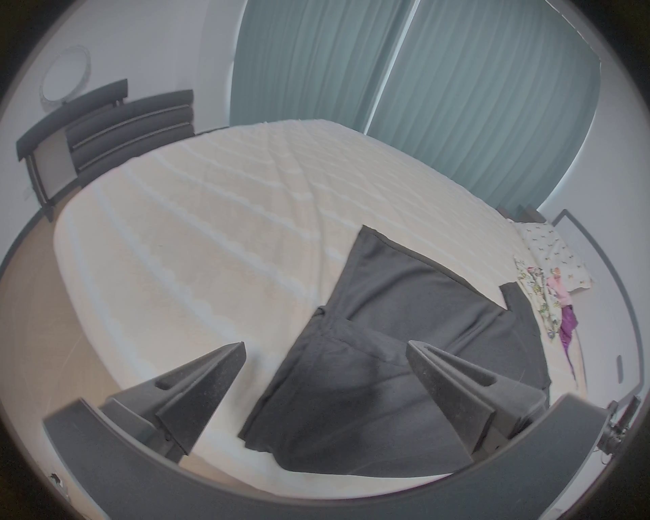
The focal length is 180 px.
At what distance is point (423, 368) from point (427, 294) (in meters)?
0.185

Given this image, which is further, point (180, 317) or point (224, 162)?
point (224, 162)

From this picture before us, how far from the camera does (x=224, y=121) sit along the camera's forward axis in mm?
1535

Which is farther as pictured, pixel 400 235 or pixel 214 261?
pixel 400 235

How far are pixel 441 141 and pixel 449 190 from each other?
79.6 centimetres

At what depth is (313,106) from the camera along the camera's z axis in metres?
1.256

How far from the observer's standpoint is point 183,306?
13.6 cm

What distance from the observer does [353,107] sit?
3.819 feet

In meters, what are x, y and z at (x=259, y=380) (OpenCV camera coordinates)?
(-0.053, 0.097, 0.120)

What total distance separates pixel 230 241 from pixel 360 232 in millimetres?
182

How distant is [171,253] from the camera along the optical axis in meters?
0.164

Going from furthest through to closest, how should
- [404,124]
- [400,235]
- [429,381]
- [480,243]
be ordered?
[404,124]
[480,243]
[400,235]
[429,381]

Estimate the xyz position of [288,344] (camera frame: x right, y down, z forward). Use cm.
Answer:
(-3.2, 7.5, 14.7)

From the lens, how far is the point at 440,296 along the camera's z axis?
0.230m

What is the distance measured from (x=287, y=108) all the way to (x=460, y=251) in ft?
6.098

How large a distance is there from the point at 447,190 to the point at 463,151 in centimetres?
85.9

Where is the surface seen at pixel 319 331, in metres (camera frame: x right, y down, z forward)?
(-0.005, 0.066, 0.156)

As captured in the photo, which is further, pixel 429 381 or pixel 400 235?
pixel 400 235

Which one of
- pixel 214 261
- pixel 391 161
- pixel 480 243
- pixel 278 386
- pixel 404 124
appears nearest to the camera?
pixel 278 386

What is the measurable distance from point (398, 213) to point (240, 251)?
0.324m

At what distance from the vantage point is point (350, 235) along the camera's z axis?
26.7 centimetres

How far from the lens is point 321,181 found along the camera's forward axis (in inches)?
14.11

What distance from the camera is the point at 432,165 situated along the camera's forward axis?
1246mm
